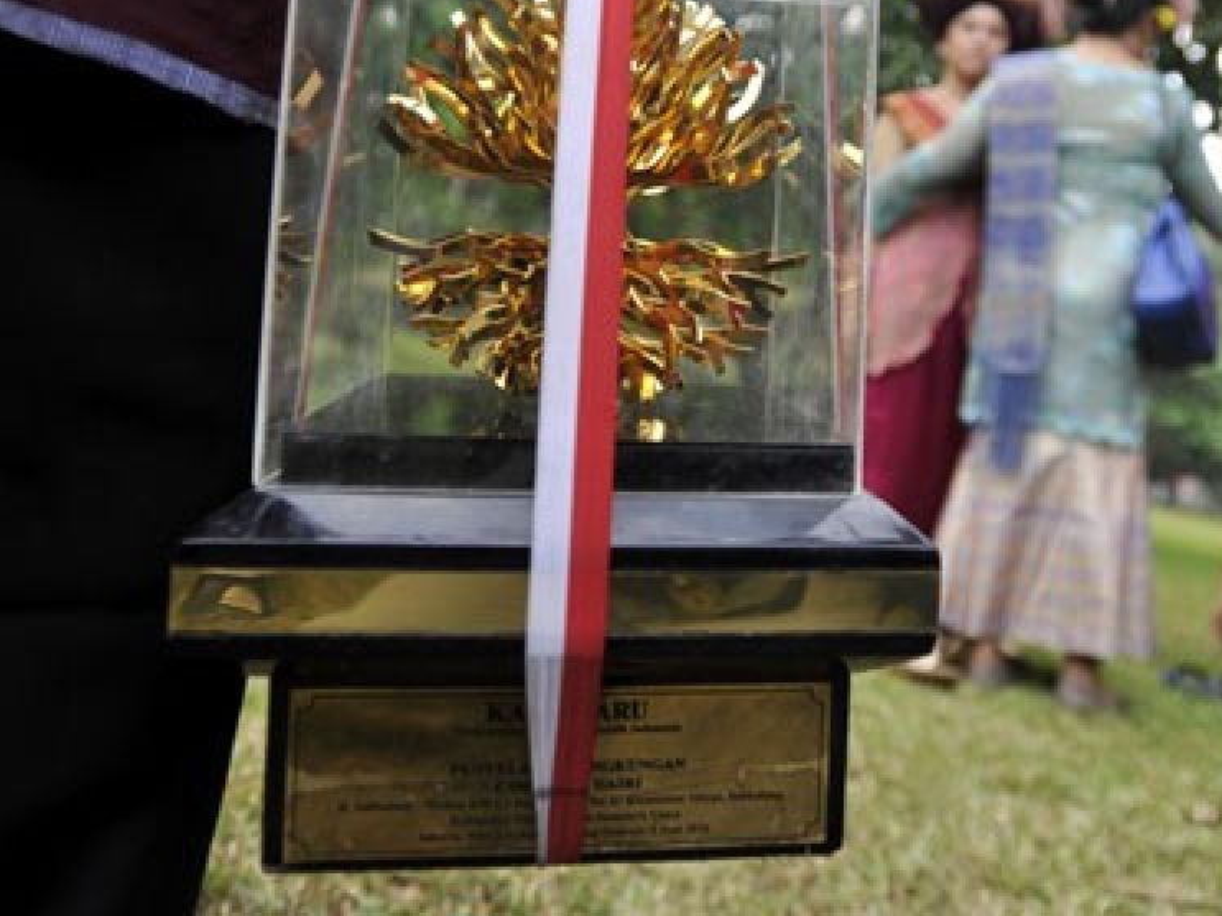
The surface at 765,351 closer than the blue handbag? yes
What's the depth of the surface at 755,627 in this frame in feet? 3.9
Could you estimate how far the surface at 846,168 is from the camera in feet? 4.6
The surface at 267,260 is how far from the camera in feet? 4.3
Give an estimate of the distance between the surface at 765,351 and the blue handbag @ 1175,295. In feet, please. 7.5
